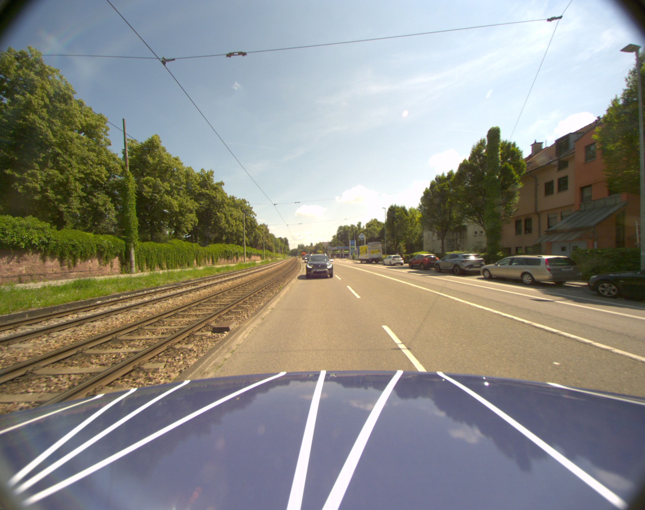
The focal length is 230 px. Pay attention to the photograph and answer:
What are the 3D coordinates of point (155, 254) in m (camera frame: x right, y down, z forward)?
(-15.80, -0.32, 21.24)

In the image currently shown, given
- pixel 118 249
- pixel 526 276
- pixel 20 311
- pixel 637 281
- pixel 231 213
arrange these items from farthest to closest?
pixel 231 213
pixel 118 249
pixel 526 276
pixel 637 281
pixel 20 311

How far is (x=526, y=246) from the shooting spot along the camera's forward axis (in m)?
21.8

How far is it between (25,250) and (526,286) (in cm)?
2626

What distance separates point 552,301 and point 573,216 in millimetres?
13353

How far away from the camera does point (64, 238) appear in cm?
1384

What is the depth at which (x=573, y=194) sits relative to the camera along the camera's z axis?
17121 mm

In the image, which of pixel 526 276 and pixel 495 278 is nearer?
pixel 526 276

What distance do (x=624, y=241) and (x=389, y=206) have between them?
30.3m

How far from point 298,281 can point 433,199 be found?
65.3 ft

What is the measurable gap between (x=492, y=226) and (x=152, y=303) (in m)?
22.9

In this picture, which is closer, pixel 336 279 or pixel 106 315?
pixel 106 315

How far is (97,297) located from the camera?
336 inches

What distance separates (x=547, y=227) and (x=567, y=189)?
3359 mm

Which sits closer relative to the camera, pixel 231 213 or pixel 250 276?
pixel 250 276

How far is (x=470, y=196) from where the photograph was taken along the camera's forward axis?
20244mm

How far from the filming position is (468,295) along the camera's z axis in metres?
8.56

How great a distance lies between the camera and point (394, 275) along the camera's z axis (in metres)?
16.4

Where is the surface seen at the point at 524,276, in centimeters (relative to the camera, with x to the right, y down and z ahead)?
(1032, 95, 1166)

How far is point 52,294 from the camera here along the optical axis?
822 centimetres

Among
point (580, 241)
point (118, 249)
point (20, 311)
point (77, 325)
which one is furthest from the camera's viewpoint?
point (118, 249)

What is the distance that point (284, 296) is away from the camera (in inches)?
366

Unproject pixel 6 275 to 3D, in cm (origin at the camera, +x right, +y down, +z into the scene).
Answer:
(-1609, 88, 1148)
